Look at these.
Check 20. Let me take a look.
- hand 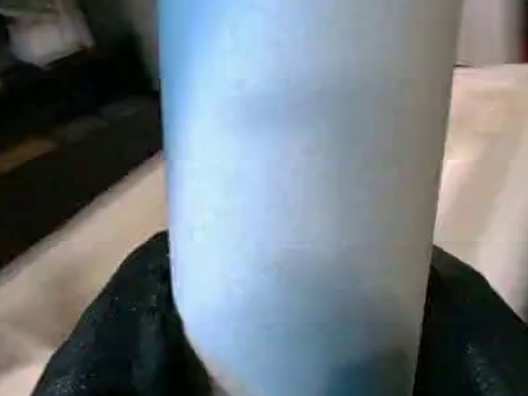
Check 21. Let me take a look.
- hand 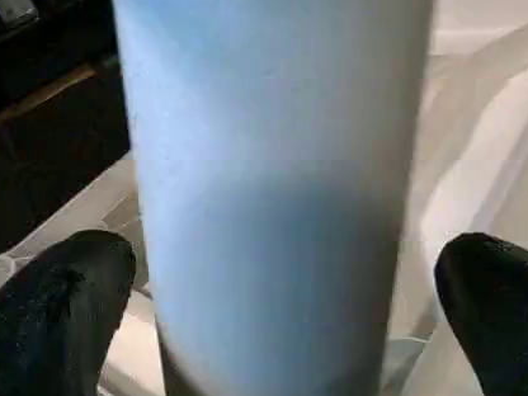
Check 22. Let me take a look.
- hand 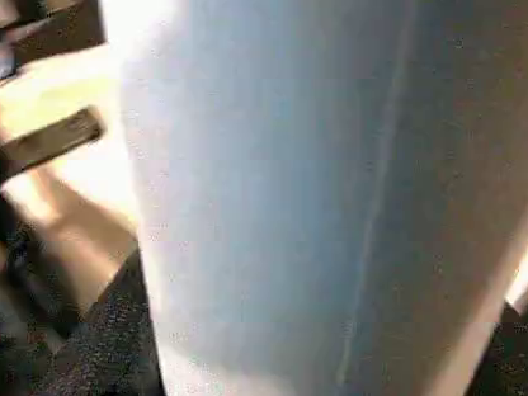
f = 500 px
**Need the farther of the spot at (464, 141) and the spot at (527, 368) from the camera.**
spot at (527, 368)

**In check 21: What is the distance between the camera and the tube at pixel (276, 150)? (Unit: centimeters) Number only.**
5.5

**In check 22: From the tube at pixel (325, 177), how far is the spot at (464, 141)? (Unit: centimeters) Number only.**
1.3

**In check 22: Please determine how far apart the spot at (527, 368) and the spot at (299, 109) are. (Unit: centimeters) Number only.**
5.4

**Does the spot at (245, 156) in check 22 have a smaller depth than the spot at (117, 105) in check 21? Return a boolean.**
True

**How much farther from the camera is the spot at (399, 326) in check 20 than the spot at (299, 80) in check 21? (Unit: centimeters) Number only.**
2.2

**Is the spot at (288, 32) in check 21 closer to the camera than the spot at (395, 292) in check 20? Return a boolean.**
True

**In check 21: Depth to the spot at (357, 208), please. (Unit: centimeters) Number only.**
6.0

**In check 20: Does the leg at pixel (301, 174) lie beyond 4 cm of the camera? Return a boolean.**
True

